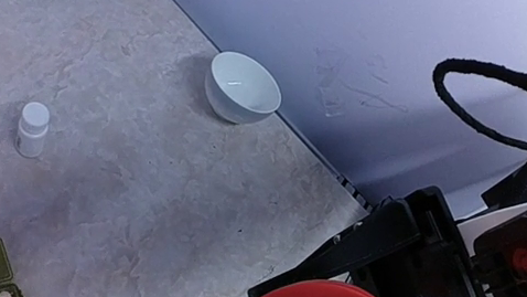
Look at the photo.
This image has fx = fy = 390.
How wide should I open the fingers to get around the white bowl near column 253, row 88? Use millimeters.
about 114 millimeters

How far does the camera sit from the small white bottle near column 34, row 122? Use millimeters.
about 312 millimeters

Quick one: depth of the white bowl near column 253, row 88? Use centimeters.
about 60.4 centimeters

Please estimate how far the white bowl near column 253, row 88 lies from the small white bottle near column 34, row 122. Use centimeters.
about 34.6 centimeters

